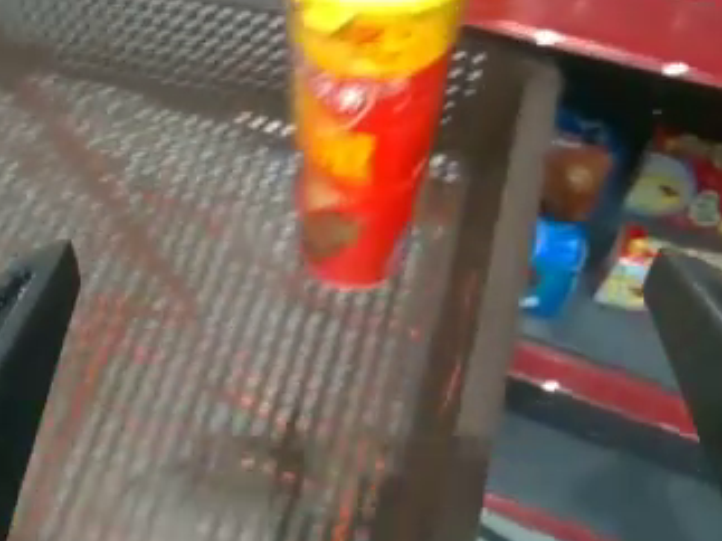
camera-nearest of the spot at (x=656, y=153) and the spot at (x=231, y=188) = the spot at (x=231, y=188)
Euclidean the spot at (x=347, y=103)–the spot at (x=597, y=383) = 0.535 meters
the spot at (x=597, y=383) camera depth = 0.749 meters
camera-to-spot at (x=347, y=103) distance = 0.305 meters
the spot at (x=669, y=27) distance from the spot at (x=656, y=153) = 0.359 meters
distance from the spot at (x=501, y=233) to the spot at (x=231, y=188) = 0.182 meters
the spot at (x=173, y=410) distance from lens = 0.394 meters
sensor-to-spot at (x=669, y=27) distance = 0.395 meters
